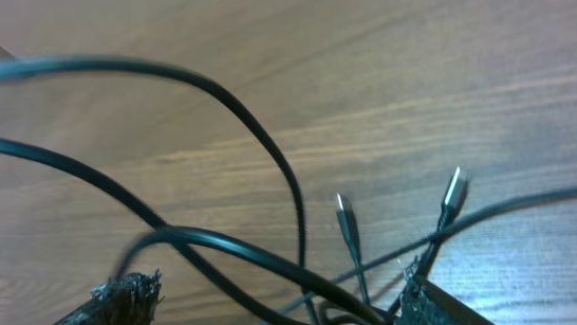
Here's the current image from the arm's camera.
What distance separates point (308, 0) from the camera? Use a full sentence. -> Point (308, 0) is at a depth of 46.9 centimeters.
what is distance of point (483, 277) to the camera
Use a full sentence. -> From the viewpoint of this photo, point (483, 277) is 21.5 centimeters away.
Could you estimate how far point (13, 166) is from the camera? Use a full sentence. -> The depth of point (13, 166) is 67.3 centimeters.
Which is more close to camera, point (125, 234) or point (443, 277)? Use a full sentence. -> From the camera's viewpoint, the closer of point (125, 234) and point (443, 277) is point (443, 277).
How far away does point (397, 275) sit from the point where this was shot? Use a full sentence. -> Looking through the camera, point (397, 275) is about 23.9 centimeters away.
